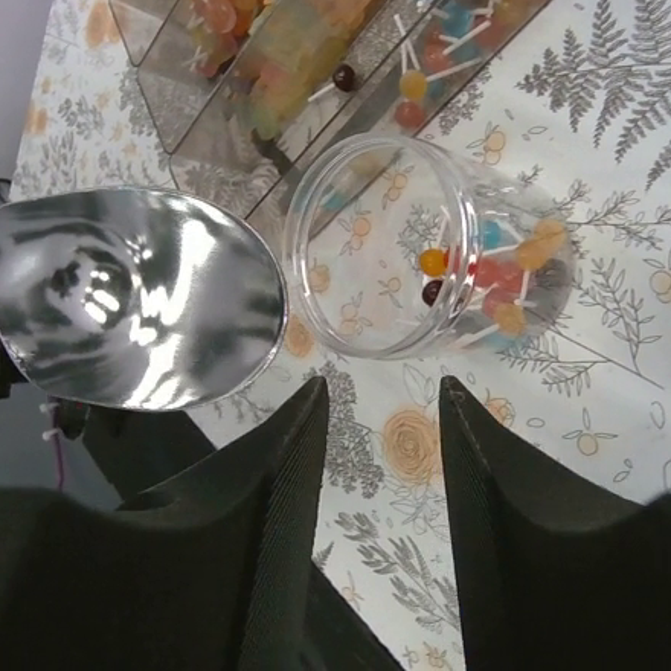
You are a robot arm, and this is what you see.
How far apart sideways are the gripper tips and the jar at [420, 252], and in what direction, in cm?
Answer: 1.8 centimeters to the right.
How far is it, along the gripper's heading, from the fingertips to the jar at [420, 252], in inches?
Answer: About 5.9 inches along the axis.
